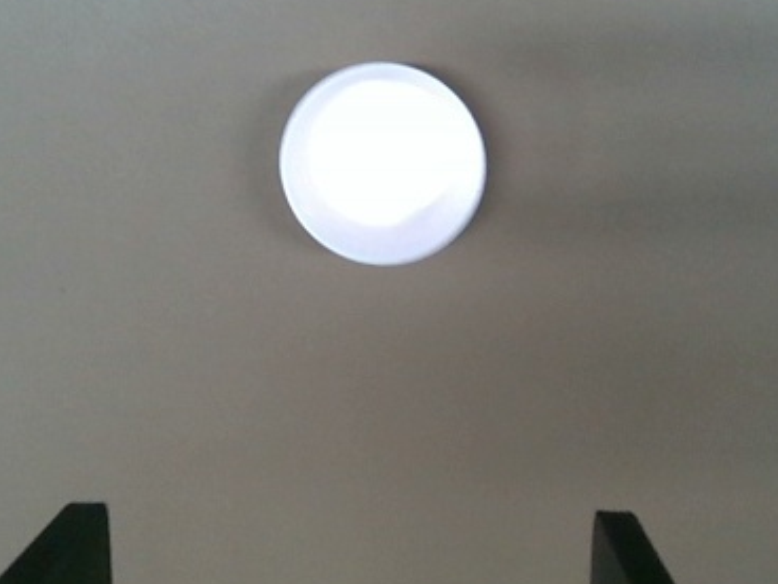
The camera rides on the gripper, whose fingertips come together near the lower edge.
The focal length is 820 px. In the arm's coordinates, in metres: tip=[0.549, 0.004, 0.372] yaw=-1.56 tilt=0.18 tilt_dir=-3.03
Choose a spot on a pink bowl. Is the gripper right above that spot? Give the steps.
Pink bowl: pixel (383, 161)
Spot straight below the gripper: (376, 192)
Error right in the picture ≈ 0.005 m
Error up in the picture ≈ 0.019 m
Picture right, in the arm's axes = (cos(yaw), sin(yaw)) = (cos(-1.56), sin(-1.56)) = (0.011, -1.000)
Picture up, in the arm's axes = (-sin(yaw), cos(yaw)) = (1.000, 0.011)
Move = error right · picture right + error up · picture up = 0.005 · (0.011, -1.000) + 0.019 · (1.000, 0.011) = (0.019, -0.005) m
Goal = tip + move = (0.549, 0.004) + (0.019, -0.005) = (0.568, -0.001) m
Length of the move = √(0.019² + (-0.005)²) = 0.01965 m
Lined up (within 0.02 m)? 0.01965 < 0.02, so yes
